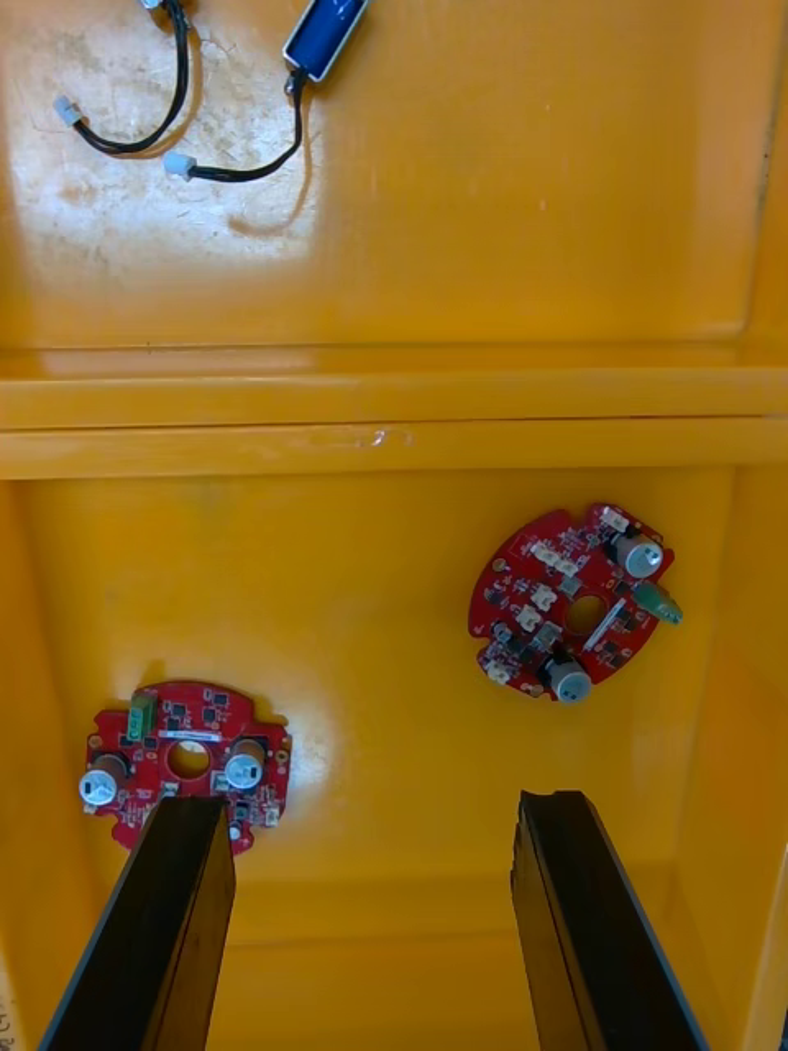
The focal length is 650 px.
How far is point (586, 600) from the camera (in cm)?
28.1
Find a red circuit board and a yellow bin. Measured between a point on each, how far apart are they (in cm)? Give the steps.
Red circuit board: pixel (217, 720), depth ≈ 29.1 cm
Yellow bin: pixel (304, 444), depth ≈ 19.6 cm
Gap across the image ≈ 12.6 cm
Depth gap = 29.1 - 19.6 = 9.5 cm
Distance = √(gap across the image² + depth gap²) = √(12.6² + 9.5²) = 15.8 cm
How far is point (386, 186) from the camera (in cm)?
23.5
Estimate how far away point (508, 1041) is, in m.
0.311
